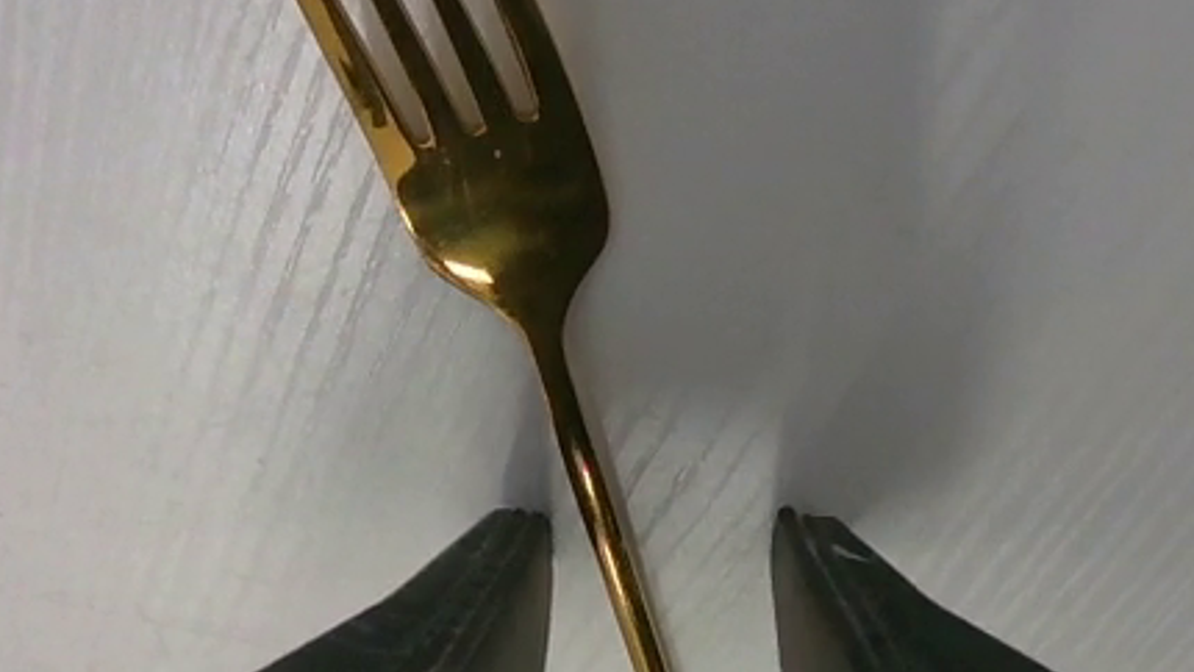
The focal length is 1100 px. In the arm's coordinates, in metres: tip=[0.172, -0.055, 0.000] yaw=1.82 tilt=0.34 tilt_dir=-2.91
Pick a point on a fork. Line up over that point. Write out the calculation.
Fork: pixel (495, 187)
Going straight down, the gripper lands at: (644, 517)
Error right in the picture ≈ -0.017 m
Error up in the picture ≈ 0.049 m
Picture right, in the arm's axes = (cos(yaw), sin(yaw)) = (cos(1.82), sin(1.82)) = (-0.247, 0.969)
Picture up, in the arm's axes = (-sin(yaw), cos(yaw)) = (-0.969, -0.247)
Move = error right × picture right + error up × picture up = -0.017 × (-0.247, 0.969) + 0.049 × (-0.969, -0.247) = (-0.043, -0.029) m
Goal = tip + move = (0.172, -0.055) + (-0.043, -0.029) = (0.129, -0.084) m
Distance to move = √((-0.043)² + (-0.029)²) = 0.052 m
Already lined up (within 0.02 m)? 0.052 ≥ 0.02, so no
